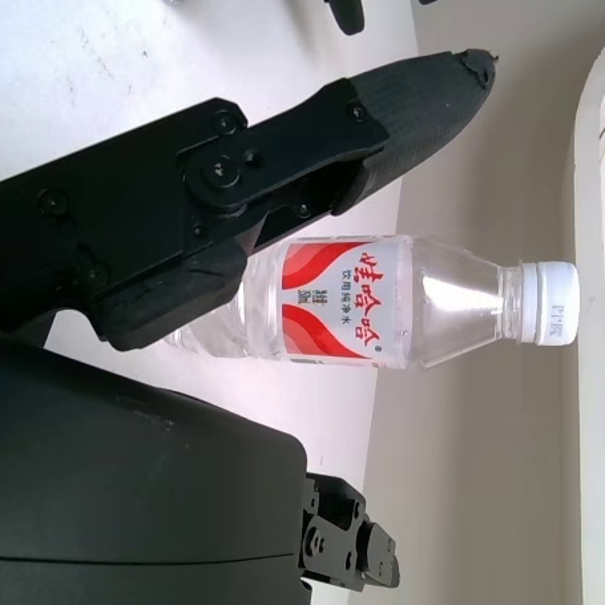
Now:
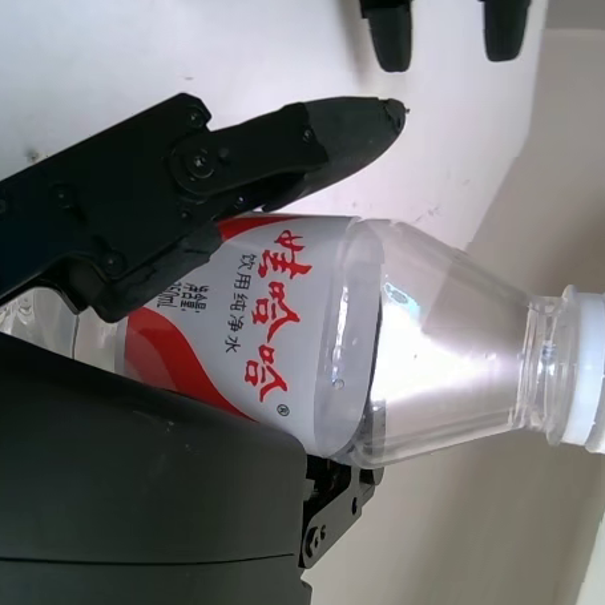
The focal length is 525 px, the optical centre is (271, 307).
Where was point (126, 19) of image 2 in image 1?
[191, 83]
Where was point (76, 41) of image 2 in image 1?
[174, 108]
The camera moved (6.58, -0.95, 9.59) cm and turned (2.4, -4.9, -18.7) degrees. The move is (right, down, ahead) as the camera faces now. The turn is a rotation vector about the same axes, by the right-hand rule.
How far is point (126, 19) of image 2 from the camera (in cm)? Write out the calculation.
Match in image 1: (191, 83)
Lens distortion: small
Without the rotation = (191, 83) rotated by (-2.4, 4.9, 18.7) degrees = (307, 103)
Shift in x = 307 - 126 = 181 px
Pixels from centre = 307 - 271 = 36 px
Depth = (focal length · move right - pixels from centre · move ahead) / shift = (525 · 6.58 - 36 · 9.59) / 181 = (3454.5 - 345.24) / 181 = 3109.26 / 181 = 17.2 cm
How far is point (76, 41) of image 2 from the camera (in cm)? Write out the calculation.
Match in image 1: (174, 108)
Lens distortion: small
Without the rotation = (174, 108) rotated by (-2.4, 4.9, 18.7) degrees = (284, 121)
Shift in x = 284 - 76 = 208 px
Pixels from centre = 284 - 271 = 13 px
Depth = (focal length · move right - pixels from centre · move ahead) / shift = (525 · 6.58 - 13 · 9.59) / 208 = (3454.5 - 124.67) / 208 = 3329.83 / 208 = 16.0 cm
